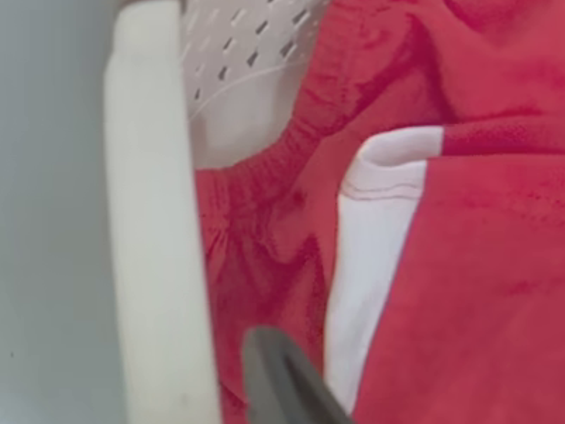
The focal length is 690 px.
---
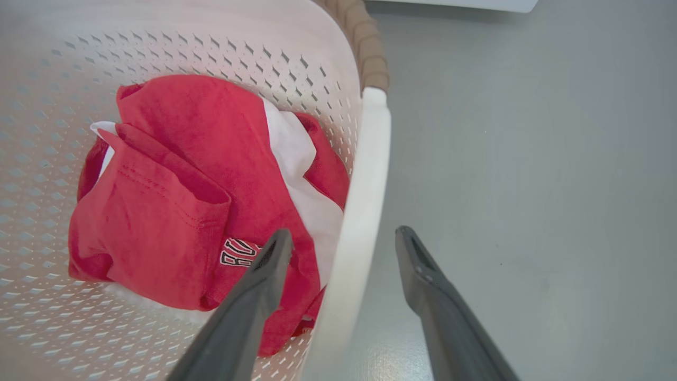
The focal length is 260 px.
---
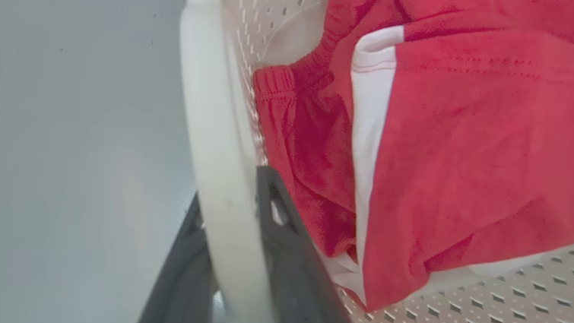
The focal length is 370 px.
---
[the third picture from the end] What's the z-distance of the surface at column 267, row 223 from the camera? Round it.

20 centimeters

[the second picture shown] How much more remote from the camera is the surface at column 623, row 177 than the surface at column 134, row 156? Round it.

4 centimeters

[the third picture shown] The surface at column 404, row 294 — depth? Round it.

18 centimeters

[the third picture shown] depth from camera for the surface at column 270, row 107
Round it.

18 centimeters

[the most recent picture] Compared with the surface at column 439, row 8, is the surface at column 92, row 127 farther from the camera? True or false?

true

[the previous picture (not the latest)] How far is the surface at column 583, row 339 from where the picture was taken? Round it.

19 centimeters

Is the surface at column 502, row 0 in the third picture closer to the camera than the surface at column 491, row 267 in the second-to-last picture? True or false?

true

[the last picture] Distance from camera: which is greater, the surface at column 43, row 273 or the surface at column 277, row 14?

the surface at column 43, row 273

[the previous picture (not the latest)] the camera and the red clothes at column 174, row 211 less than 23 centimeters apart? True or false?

true

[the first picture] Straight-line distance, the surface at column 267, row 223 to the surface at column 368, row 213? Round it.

3 centimeters

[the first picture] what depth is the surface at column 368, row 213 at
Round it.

18 centimeters

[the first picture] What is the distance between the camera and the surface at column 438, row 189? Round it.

17 centimeters

